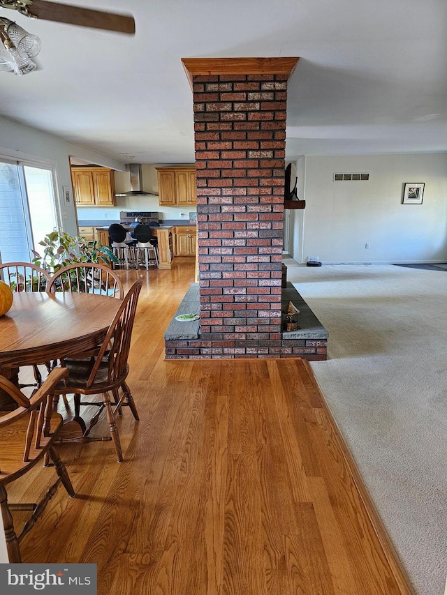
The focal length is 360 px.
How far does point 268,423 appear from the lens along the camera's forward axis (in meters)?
2.15

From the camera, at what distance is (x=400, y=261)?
8.05m

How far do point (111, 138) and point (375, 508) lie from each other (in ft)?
18.4

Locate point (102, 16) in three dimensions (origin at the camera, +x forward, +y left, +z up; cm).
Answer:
(149, 50, 115)

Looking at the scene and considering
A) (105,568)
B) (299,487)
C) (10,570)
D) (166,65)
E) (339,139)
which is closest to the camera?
(10,570)

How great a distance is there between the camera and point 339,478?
1697 millimetres

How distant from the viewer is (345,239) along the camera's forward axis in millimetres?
7934

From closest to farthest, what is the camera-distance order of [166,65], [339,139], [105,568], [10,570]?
[10,570], [105,568], [166,65], [339,139]

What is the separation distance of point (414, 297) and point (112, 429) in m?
4.66

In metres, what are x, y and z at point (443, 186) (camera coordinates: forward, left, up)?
(7.62, -4.62, 2.34)

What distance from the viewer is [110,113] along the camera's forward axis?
12.9 feet

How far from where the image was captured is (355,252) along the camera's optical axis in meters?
8.02

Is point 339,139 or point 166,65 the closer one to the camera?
point 166,65

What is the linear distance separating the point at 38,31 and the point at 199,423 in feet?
8.08

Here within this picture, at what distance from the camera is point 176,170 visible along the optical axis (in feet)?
28.4

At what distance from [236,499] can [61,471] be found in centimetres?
76

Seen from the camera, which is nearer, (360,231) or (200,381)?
(200,381)

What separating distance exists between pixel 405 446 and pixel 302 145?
18.3ft

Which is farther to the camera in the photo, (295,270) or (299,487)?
(295,270)

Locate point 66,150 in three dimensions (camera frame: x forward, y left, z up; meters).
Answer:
(5.70, 2.48, 2.32)

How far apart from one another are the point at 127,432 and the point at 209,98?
95.1 inches

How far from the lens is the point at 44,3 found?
1383mm

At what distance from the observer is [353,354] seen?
3.20 m
